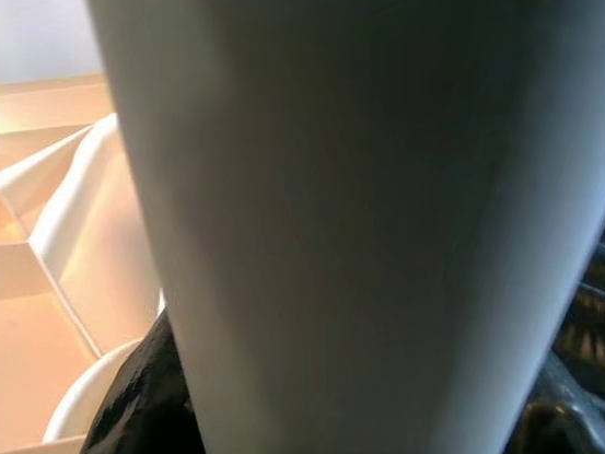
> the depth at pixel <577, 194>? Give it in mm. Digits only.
58
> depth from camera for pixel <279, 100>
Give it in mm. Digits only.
45
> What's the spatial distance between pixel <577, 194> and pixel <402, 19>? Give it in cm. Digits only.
3.4
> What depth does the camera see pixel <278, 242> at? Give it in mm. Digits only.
50
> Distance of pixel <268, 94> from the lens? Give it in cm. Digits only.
4.5
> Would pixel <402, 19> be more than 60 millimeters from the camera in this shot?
no
